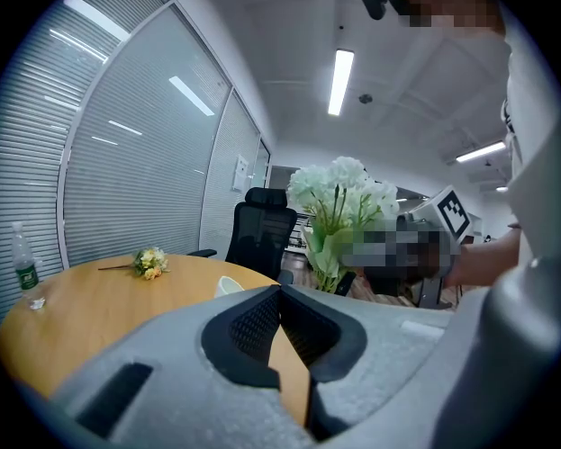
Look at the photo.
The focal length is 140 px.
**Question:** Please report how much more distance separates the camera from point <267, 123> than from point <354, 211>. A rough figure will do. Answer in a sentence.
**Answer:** The gap is 2.2 metres.

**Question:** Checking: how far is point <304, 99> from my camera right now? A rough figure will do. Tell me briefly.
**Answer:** 2.3 metres.

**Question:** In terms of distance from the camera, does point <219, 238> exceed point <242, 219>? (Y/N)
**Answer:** Y

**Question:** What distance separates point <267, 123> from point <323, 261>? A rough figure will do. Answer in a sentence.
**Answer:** That's roughly 3.1 metres.

